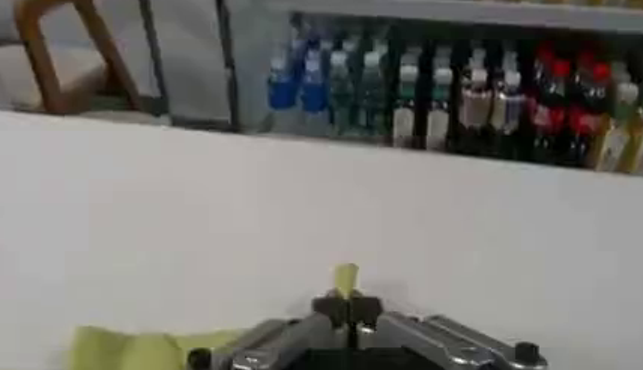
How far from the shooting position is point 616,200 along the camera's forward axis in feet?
0.965

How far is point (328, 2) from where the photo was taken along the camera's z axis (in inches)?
39.50

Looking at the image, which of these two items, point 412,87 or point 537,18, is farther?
point 412,87

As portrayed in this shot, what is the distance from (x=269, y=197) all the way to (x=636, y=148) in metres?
0.958

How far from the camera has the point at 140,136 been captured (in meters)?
0.379

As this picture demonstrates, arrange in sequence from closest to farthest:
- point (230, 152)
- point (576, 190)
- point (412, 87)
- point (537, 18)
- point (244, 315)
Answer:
1. point (244, 315)
2. point (576, 190)
3. point (230, 152)
4. point (537, 18)
5. point (412, 87)

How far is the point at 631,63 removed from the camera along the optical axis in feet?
3.501

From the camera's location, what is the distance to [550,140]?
1043 millimetres

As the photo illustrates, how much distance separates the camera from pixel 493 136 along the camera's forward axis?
1078 millimetres

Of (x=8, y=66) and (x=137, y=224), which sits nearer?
(x=137, y=224)

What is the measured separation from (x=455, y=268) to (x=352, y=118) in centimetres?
91.4

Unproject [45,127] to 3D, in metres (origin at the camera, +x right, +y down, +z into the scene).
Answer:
(-0.218, -0.046, 0.400)

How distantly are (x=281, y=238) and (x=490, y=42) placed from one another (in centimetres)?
105.7

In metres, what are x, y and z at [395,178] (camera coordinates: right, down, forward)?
(0.048, -0.004, 0.321)

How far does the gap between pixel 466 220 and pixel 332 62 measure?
85.6cm

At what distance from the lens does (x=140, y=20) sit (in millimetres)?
1823

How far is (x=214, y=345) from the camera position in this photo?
0.216 metres

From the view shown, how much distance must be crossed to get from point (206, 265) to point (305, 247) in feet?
0.173

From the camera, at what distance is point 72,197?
0.315 m

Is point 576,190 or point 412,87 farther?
point 412,87

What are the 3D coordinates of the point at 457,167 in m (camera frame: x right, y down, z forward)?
(0.090, -0.011, 0.329)

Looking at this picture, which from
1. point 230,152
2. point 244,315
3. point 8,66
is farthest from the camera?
point 8,66

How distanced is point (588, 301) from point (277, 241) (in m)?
0.158
